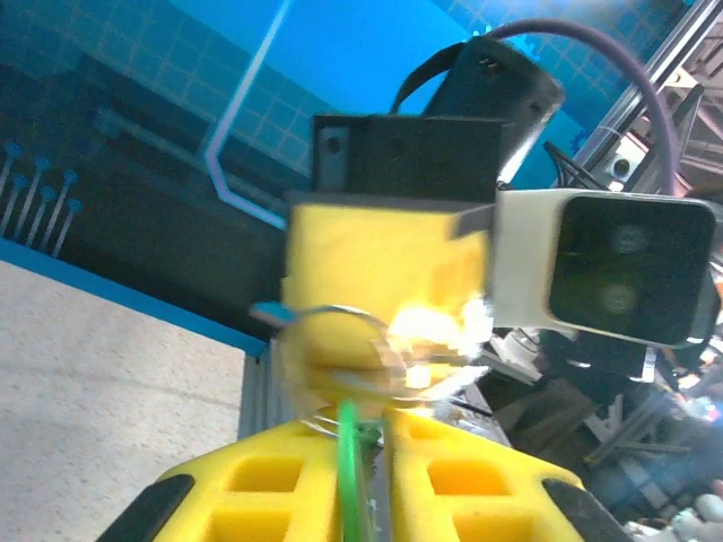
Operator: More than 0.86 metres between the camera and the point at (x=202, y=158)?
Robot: No
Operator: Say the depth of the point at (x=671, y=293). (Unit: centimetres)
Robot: Somewhere near 12.3 centimetres.
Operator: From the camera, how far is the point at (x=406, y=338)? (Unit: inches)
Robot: 3.1 inches from the camera.
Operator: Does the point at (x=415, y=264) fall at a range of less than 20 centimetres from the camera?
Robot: Yes
